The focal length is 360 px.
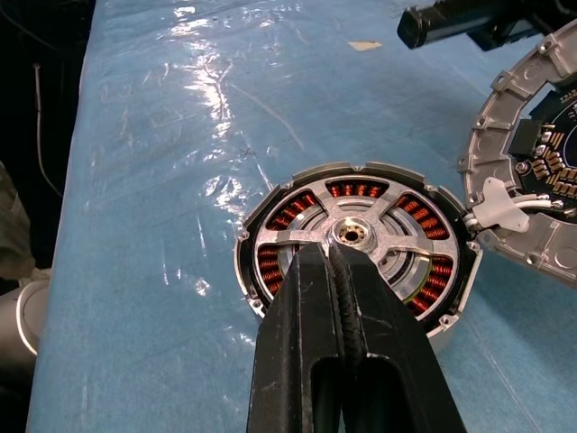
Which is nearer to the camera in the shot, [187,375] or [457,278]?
[457,278]

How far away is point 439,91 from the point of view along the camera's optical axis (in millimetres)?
268

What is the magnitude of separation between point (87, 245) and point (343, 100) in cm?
20.8

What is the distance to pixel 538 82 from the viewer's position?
0.407 ft

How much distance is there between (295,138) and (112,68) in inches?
10.85

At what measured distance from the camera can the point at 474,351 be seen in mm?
139

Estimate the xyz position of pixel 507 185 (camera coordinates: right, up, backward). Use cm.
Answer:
(8.2, 1.2, -12.8)

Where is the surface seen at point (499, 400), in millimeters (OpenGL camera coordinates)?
(78, -66, -127)

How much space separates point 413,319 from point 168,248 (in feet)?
0.525

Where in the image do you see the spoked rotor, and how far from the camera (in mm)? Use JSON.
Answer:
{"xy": [408, 251], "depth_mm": 130}

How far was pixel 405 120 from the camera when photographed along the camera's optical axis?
0.817 feet

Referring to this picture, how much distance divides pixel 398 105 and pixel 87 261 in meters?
0.235

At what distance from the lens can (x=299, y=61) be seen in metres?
0.339

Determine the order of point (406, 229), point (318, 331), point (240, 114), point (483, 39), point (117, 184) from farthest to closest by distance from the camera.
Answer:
1. point (240, 114)
2. point (117, 184)
3. point (483, 39)
4. point (406, 229)
5. point (318, 331)

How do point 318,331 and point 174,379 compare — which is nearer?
point 318,331

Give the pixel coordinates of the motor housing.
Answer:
(357, 243)

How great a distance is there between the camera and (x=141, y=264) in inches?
7.75

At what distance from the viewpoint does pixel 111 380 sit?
0.513 feet

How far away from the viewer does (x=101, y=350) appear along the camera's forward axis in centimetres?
16.7
